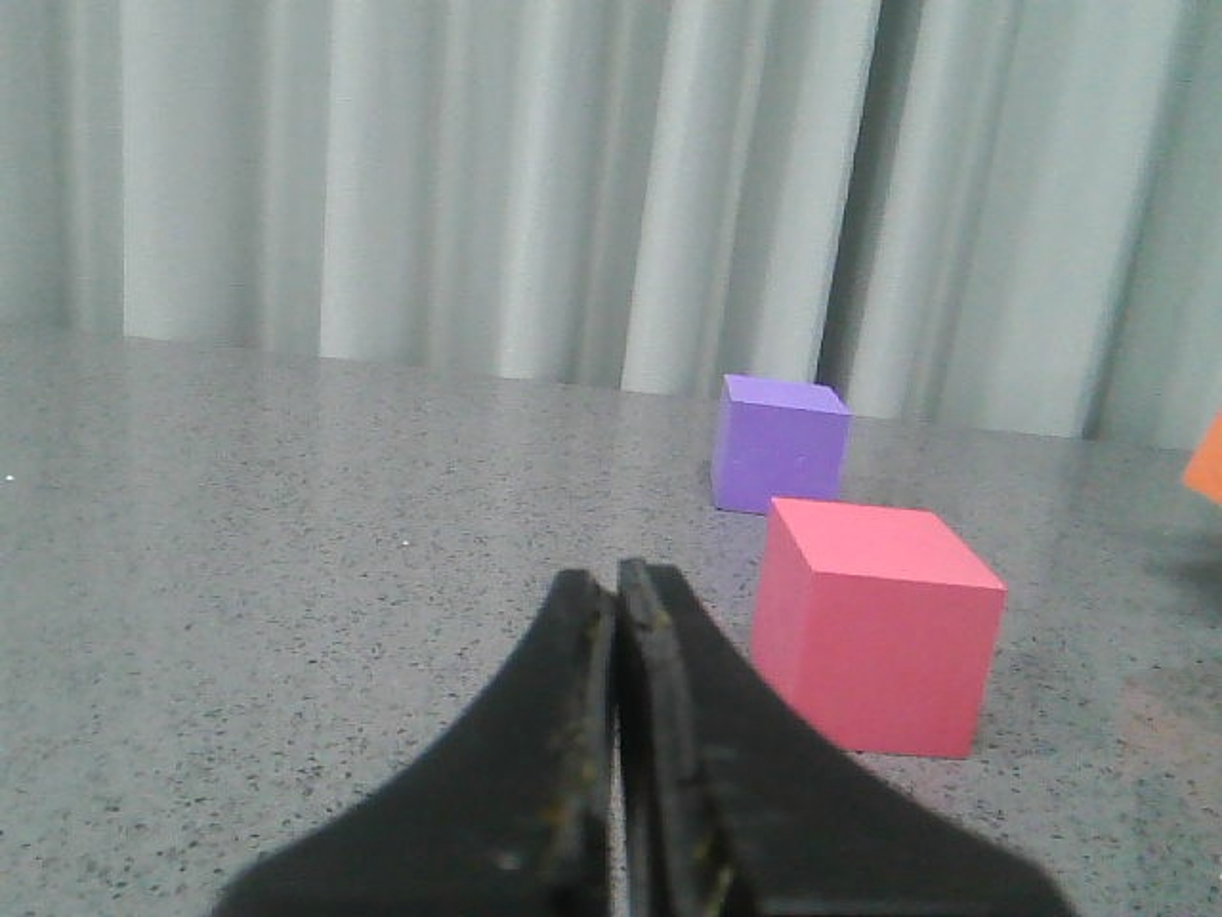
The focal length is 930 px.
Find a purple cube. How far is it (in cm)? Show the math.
Position in the image: (783, 430)
Edge pixels: (717, 440), (844, 455)
Size in pixels = √((844 − 717)² + (455 − 440)²) = 128 px
Physical size ≈ 6.5 cm
Distance = focal length × physical size ÷ size in pixels = 930 × 6.5 ÷ 128 = 47.2 cm
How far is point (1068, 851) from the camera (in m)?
0.264
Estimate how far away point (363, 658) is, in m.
0.318
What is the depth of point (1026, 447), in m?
0.682
